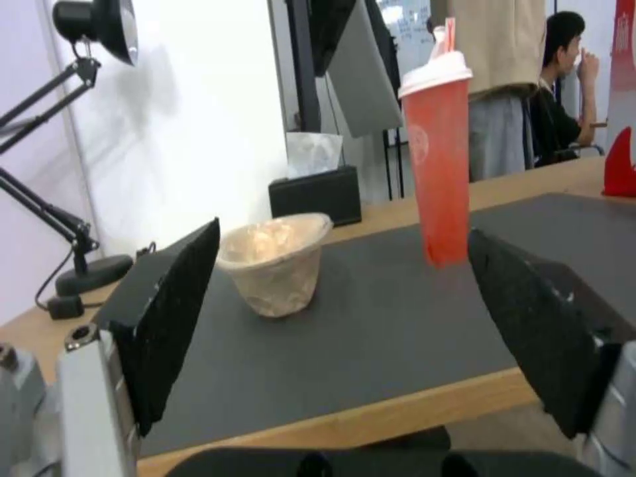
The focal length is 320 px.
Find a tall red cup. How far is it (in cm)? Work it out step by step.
Pixel: (434, 91)
Opposite edges: (411, 158), (468, 159)
Span in the image = √((468 − 411)² + (159 − 158)²) = 57 px
Physical span ≈ 6.7 cm
Distance = focal length × physical span / span in the image = 320 × 6.7 / 57 = 37.6 cm
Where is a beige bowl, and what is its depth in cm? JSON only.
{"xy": [268, 273], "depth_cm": 33.0}
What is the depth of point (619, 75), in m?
0.512
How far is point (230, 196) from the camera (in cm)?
86.2
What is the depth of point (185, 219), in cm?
86.5
